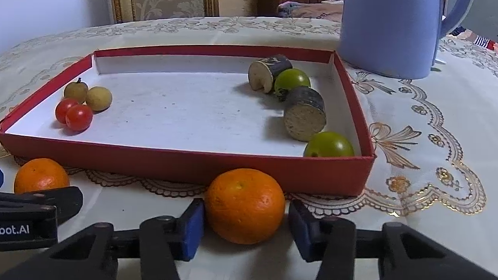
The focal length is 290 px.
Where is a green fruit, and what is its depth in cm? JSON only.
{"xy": [325, 144], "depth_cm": 17.5}
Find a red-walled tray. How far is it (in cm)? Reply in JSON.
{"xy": [185, 116], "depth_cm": 26.0}
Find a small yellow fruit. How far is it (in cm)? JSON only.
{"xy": [99, 99], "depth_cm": 26.6}
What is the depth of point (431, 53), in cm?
33.7
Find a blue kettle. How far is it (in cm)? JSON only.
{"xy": [394, 25], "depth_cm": 31.5}
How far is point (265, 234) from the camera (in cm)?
13.0
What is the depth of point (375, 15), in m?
0.324
